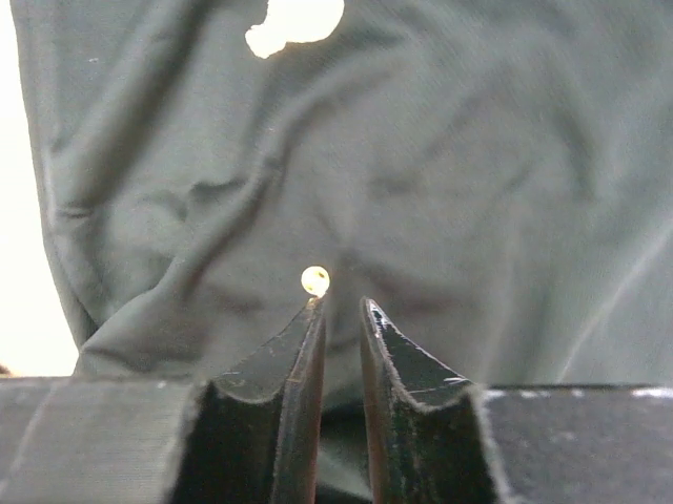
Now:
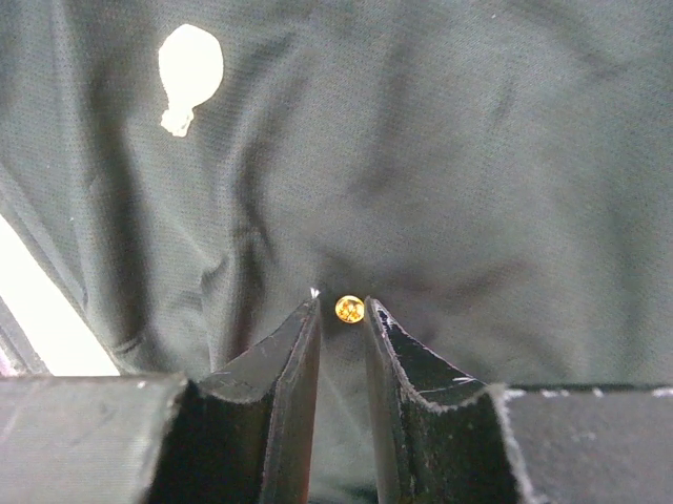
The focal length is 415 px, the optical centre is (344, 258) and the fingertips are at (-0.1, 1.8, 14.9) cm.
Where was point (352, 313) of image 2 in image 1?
[316, 285]
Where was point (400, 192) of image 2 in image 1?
[410, 204]
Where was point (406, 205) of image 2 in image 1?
[409, 216]
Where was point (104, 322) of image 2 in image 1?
[72, 175]
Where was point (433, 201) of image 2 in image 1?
[431, 223]
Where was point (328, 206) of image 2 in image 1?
[348, 184]
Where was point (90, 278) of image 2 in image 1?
[90, 127]
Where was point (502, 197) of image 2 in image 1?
[481, 246]
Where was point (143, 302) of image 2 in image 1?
[121, 179]
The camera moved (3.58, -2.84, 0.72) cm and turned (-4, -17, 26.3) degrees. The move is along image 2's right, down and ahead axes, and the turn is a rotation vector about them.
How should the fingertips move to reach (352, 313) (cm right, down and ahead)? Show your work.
In image 1: (316, 285)
Lens distortion: small
With the camera's turn undone = (316, 285) rotated by (4, 17, -26.3) degrees = (445, 239)
Parallax in x = 445 - 352 = 93 px
Pixels from centre = 445 - 344 = 101 px
Depth = (focal length * move right - pixels from centre * move ahead) / parallax = (415 * 3.58 - 101 * 0.72) / 93 = (1485.7 - 72.72) / 93 = 1412.98 / 93 = 15.2 cm
Right of the camera = (x - centre x) * depth / focal length = (352 - 344) * 15.2 / 415 = 0.3 cm
Down from the camera = (y - centre y) * depth / focal length = (313 - 258) * 15.2 / 415 = 2.0 cm
Offset = (right, down, depth) - fingertips = (0.3, 2.0, 15.2) - (-0.1, 1.8, 14.9) = (0.4, 0.2, 0.3) cm
Would closing now pinch that exact spot? yes
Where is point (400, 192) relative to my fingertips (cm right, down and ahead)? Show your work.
In image 1: (410, 204)
Lens distortion: small
With the camera's turn undone = (410, 204) rotated by (4, 17, -26.3) degrees = (501, 113)
Parallax in x = 501 - 400 = 101 px
Pixels from centre = 501 - 344 = 157 px
Depth = (focal length * move right - pixels from centre * move ahead) / parallax = (415 * 3.58 - 157 * 0.72) / 101 = (1485.7 - 113.04) / 101 = 1372.66 / 101 = 13.6 cm
Right of the camera = (x - centre x) * depth / focal length = (400 - 344) * 13.6 / 415 = 1.8 cm
Down from the camera = (y - centre y) * depth / focal length = (192 - 258) * 13.6 / 415 = -2.2 cm
Offset = (right, down, depth) - fingertips = (1.8, -2.2, 13.6) - (-0.1, 1.8, 14.9) = (1.9, -4.0, -1.3) cm
Would closing now pinch that exact spot? no
